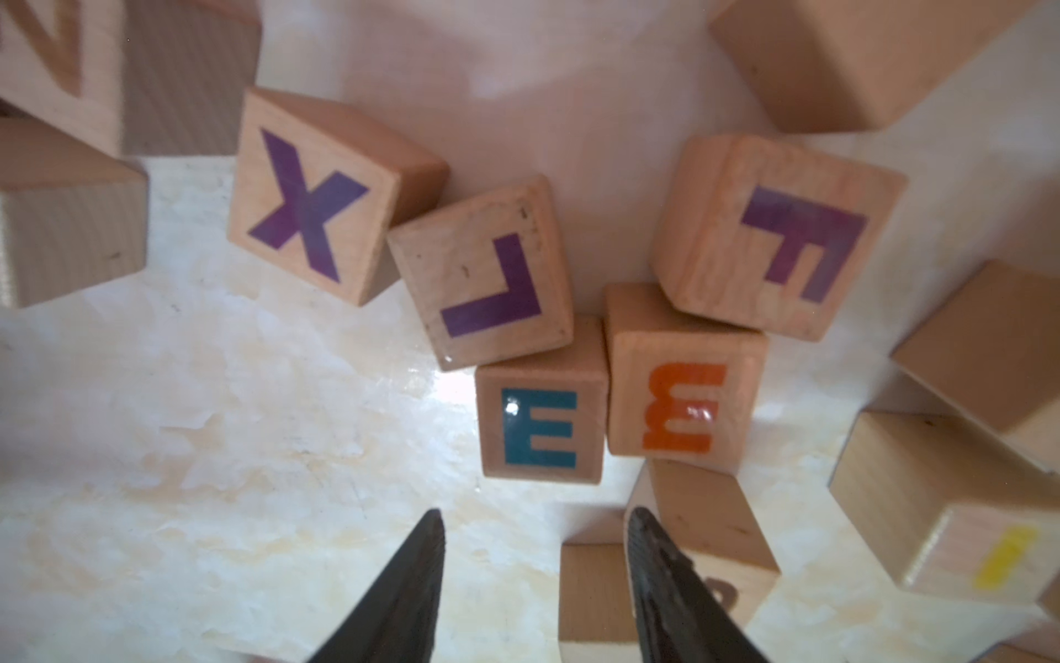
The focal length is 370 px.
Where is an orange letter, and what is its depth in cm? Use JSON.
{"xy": [668, 408], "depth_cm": 7.9}
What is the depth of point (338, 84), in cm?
8.9
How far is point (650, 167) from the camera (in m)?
0.087
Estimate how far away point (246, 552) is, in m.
0.162
